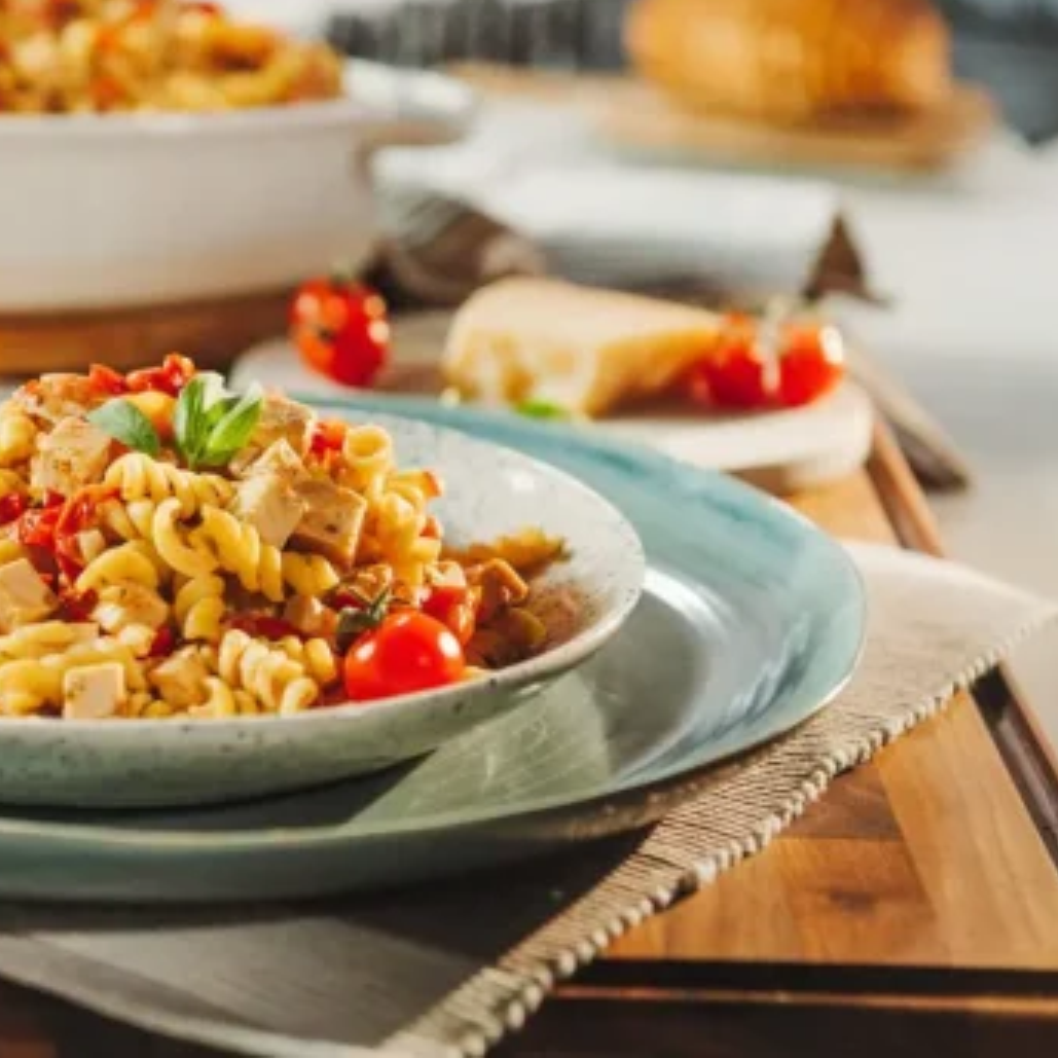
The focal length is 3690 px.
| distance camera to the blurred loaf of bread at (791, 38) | 1.598 meters |
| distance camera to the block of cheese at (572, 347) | 1.087 meters |
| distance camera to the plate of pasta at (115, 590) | 0.775 meters |
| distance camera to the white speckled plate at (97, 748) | 0.722 meters |
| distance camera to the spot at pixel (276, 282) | 1.171 meters |
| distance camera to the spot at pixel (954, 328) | 1.327 meters |
